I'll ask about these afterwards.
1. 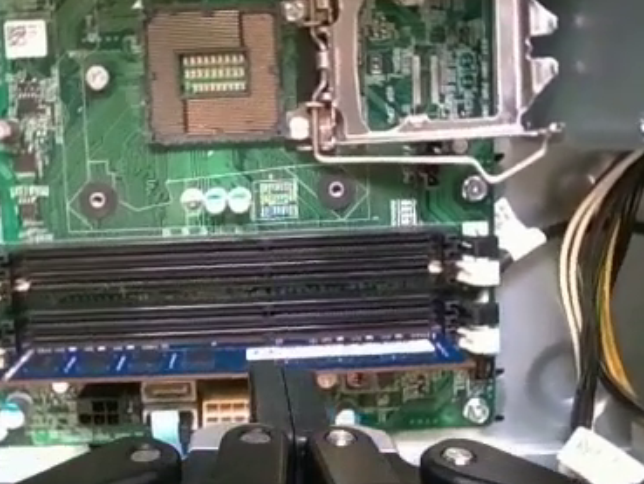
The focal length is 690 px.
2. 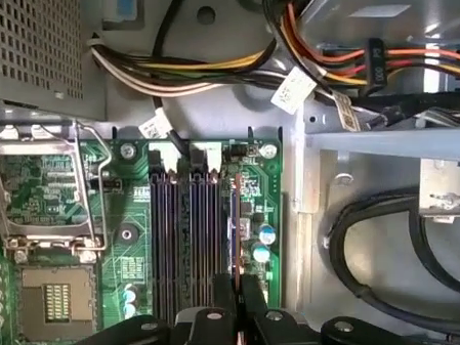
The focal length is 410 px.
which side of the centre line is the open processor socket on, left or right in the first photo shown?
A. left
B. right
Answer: A
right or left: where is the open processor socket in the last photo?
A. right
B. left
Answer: B
